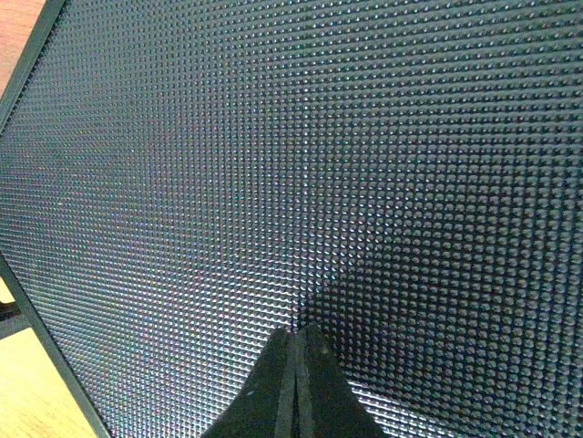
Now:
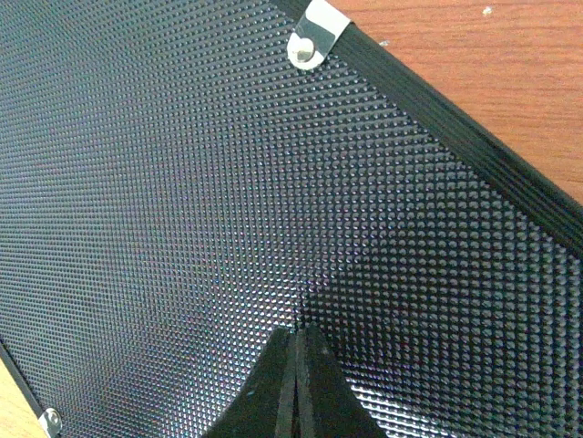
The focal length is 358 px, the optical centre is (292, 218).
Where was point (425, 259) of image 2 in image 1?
moved
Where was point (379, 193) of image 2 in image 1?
moved
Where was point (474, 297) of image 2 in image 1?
moved
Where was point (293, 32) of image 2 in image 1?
out of view
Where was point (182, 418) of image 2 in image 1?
out of view
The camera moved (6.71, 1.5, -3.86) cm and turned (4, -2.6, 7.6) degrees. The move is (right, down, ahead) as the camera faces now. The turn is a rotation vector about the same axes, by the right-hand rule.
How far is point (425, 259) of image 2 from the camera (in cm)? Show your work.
Match in image 1: it moved, so can't triangulate
Depth by eye ≈ 7.7 cm
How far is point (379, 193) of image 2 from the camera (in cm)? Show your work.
Match in image 1: it moved, so can't triangulate
Depth by eye ≈ 7.9 cm
